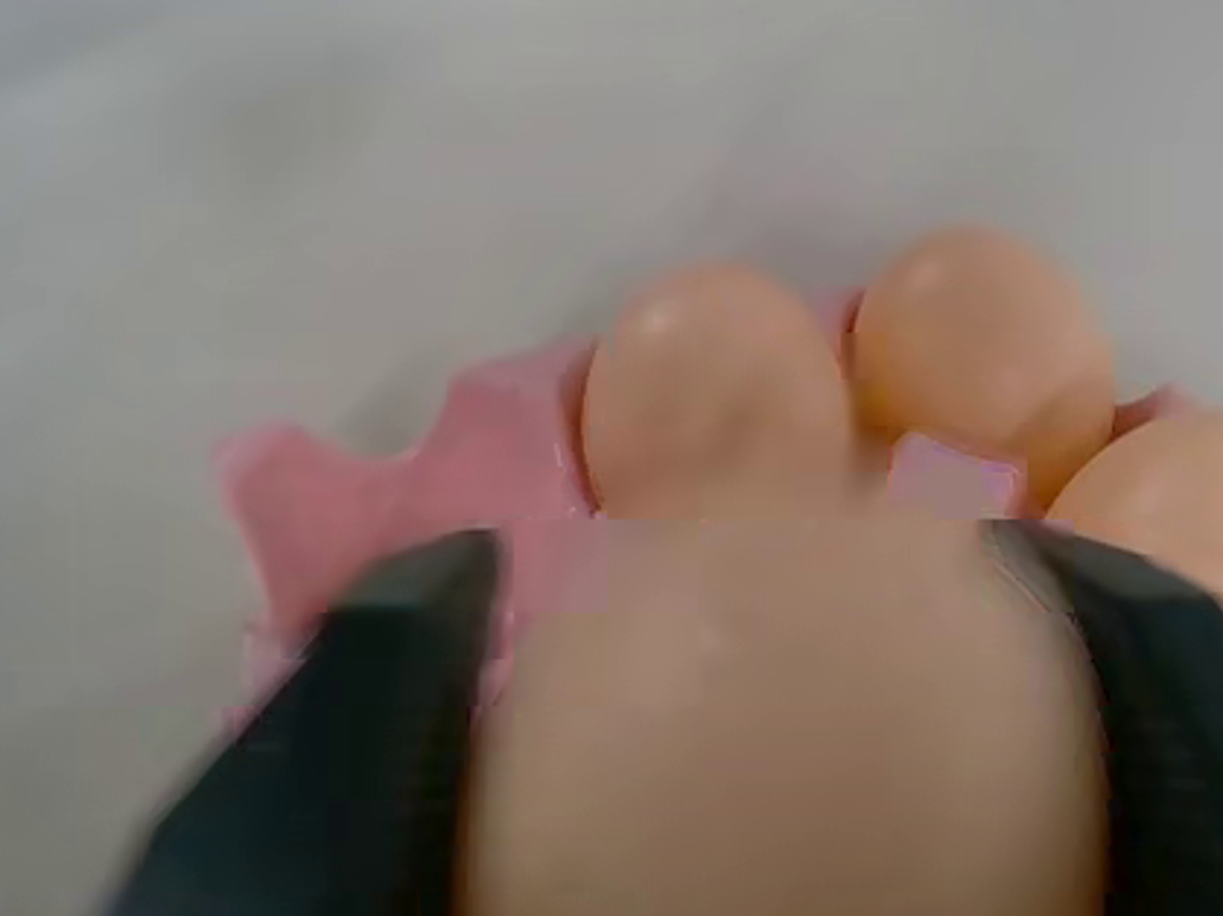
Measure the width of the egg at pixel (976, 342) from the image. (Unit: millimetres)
37

